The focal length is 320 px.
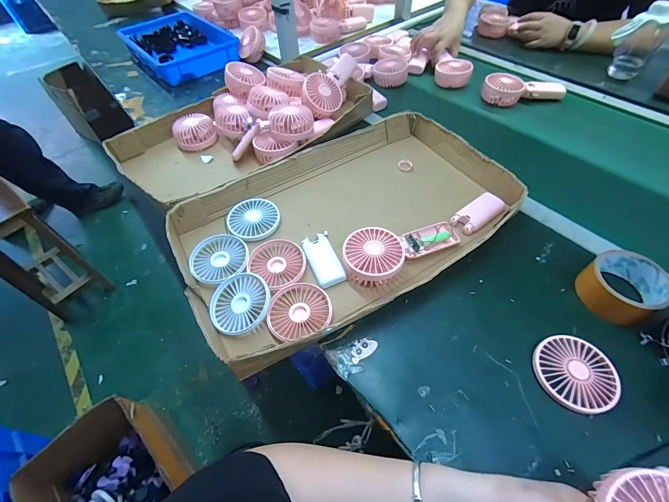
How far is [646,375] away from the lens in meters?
0.38

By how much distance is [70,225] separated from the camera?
1.58 meters

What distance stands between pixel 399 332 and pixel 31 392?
132.4cm

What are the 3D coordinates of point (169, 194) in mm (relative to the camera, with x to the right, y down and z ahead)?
(-316, -109, 614)

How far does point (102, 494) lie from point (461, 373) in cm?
95.8

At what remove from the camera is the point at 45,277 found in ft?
4.11

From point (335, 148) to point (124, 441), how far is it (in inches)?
39.18

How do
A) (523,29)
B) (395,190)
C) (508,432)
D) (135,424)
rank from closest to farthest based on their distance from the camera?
(508,432), (395,190), (135,424), (523,29)

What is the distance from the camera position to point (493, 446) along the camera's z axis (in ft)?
1.14

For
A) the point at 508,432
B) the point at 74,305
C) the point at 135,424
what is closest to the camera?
the point at 508,432

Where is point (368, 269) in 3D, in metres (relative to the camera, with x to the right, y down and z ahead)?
(0.047, 0.025, 0.441)

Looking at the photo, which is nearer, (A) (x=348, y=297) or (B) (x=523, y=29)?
(A) (x=348, y=297)

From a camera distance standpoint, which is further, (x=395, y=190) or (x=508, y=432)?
(x=395, y=190)

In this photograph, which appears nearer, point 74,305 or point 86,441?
point 86,441

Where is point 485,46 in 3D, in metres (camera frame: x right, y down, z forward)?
(0.452, -0.613, 0.957)

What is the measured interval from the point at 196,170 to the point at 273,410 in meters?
0.79

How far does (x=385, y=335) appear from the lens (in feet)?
1.39

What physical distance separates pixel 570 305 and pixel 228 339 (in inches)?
18.42

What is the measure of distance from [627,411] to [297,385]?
0.87m

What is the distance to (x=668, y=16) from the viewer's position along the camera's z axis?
66.0cm

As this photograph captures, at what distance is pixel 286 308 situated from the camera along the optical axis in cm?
44.8

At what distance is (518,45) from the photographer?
911 millimetres

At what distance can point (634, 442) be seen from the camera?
1.109 ft
